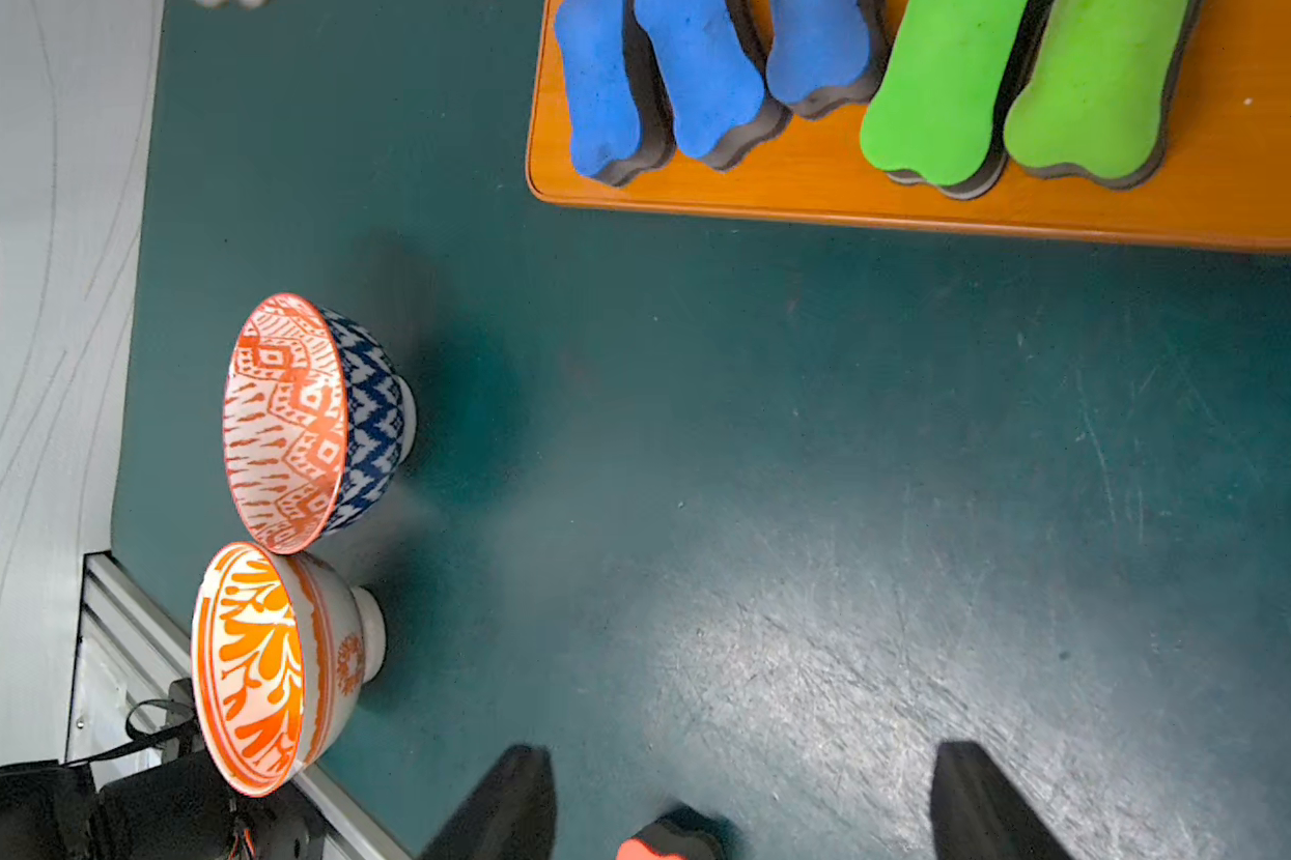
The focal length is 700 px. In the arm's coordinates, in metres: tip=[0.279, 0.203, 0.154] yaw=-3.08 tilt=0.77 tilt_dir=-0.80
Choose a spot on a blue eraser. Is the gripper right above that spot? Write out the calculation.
Blue eraser: at (692, 4)
Spot straight below the gripper: (983, 617)
Gap right in the image ~ -0.083 m
Gap up in the image ~ 0.194 m
Image right, in the arm's axes = (cos(yaw), sin(yaw)) = (cos(-3.08), sin(-3.08)) = (-0.998, -0.062)
Image up, in the arm's axes = (-sin(yaw), cos(yaw)) = (0.062, -0.998)
Move = gap right * image right + gap up * image up = -0.083 * (-0.998, -0.062) + 0.194 * (0.062, -0.998) = (0.095, -0.188) m
Goal = tip + move = (0.279, 0.203) + (0.095, -0.188) = (0.374, 0.015) m
Length of the move = sqrt(0.095**2 + (-0.188)**2) = 0.211 m
Lined up (within 0.02 m)? 0.211 >= 0.02, so no
